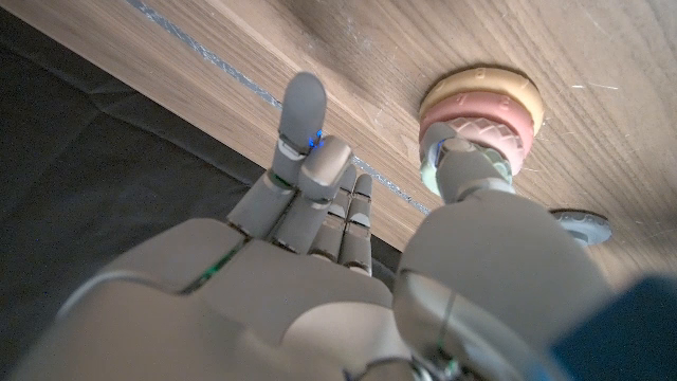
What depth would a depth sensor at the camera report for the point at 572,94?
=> 16.5 cm, roughly.
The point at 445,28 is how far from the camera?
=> 16.1 cm from the camera.
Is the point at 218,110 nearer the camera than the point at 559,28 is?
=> no
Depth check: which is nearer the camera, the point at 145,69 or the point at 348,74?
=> the point at 348,74
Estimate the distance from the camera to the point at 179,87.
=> I'd estimate 37.4 cm.
